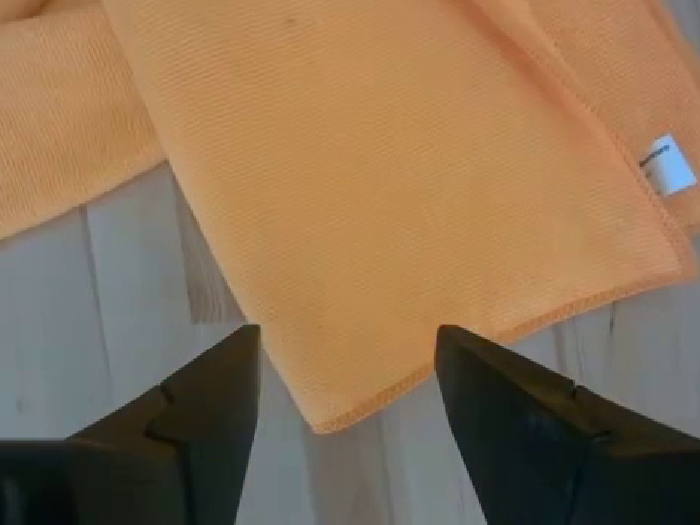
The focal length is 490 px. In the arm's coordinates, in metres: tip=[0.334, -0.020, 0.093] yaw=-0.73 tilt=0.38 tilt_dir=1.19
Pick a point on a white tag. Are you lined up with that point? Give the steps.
White tag: pixel (667, 172)
Spot straight below the gripper: (358, 304)
Offset right in the image ≈ 0.123 m
Offset up in the image ≈ 0.053 m
Image right, in the arm's axes = (cos(yaw), sin(yaw)) = (cos(-0.73), sin(-0.73)) = (0.745, -0.667)
Image up, in the arm's axes = (-sin(yaw), cos(yaw)) = (0.667, 0.745)
Move = offset right × image right + offset up × image up = 0.123 × (0.745, -0.667) + 0.053 × (0.667, 0.745) = (0.127, -0.043) m
Target = tip + move = (0.334, -0.020) + (0.127, -0.043) = (0.461, -0.063) m
Length of the move = √(0.127² + (-0.043)²) = 0.134 m
Lined up (within 0.02 m)? 0.134 ≥ 0.02, so no
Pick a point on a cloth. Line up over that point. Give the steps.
Cloth: pixel (402, 142)
Spot straight below the gripper: (358, 304)
Offset right in the image ≈ 0.018 m
Offset up in the image ≈ 0.066 m
Image right, in the arm's axes = (cos(yaw), sin(yaw)) = (cos(-0.73), sin(-0.73)) = (0.745, -0.667)
Image up, in the arm's axes = (-sin(yaw), cos(yaw)) = (0.667, 0.745)
Move = offset right × image right + offset up × image up = 0.018 × (0.745, -0.667) + 0.066 × (0.667, 0.745) = (0.057, 0.037) m
Target = tip + move = (0.334, -0.020) + (0.057, 0.037) = (0.391, 0.017) m
Length of the move = √(0.057² + 0.037²) = 0.068 m
Lined up to begin with (within 0.02 m)? 0.068 ≥ 0.02, so no
